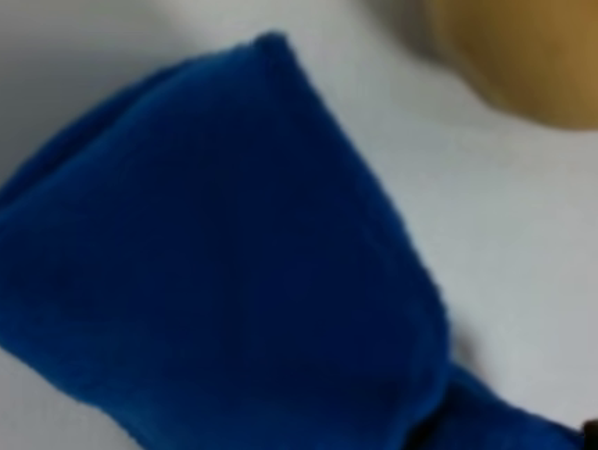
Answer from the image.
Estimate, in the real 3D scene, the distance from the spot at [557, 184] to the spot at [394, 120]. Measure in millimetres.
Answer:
43 mm
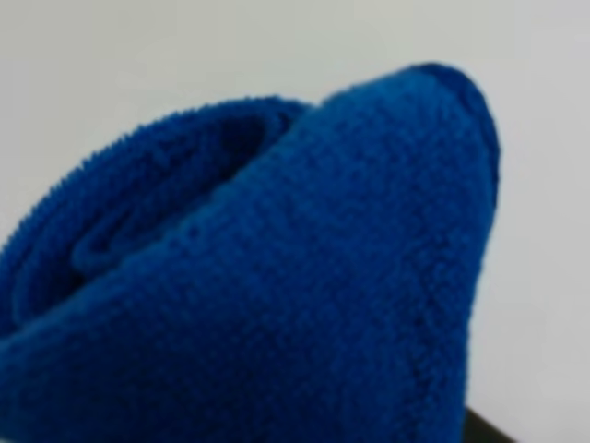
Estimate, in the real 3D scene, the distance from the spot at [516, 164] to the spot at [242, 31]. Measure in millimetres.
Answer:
139 mm
